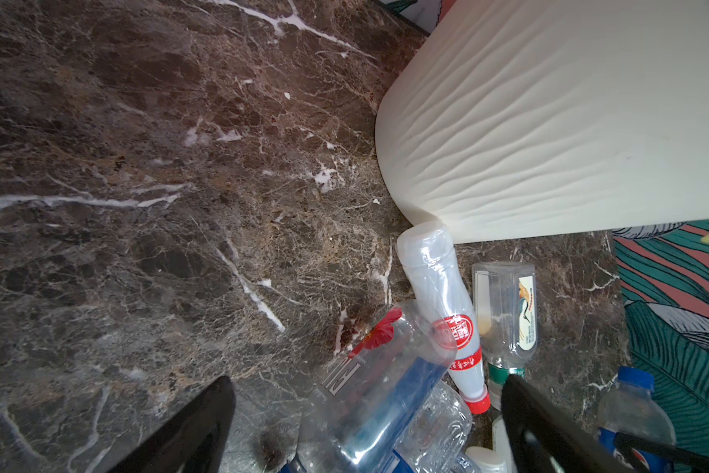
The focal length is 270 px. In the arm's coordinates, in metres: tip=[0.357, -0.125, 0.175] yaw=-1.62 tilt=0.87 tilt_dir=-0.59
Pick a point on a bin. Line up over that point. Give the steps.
Bin: pixel (573, 126)
Going straight down, the gripper lands at: (267, 341)
Gap right in the image ≈ 0.118 m
Gap up in the image ≈ 0.120 m
Image right, in the arm's axes = (cos(yaw), sin(yaw)) = (cos(-1.62), sin(-1.62)) = (-0.049, -0.999)
Image up, in the arm's axes = (-sin(yaw), cos(yaw)) = (0.999, -0.049)
Move = gap right · image right + gap up · image up = 0.118 · (-0.049, -0.999) + 0.120 · (0.999, -0.049) = (0.114, -0.124) m
Target = tip + move = (0.357, -0.125) + (0.114, -0.124) = (0.471, -0.249) m
Length of the move = √(0.114² + (-0.124)²) = 0.168 m
Lined up before moving (within 0.02 m)? 0.168 ≥ 0.02, so no
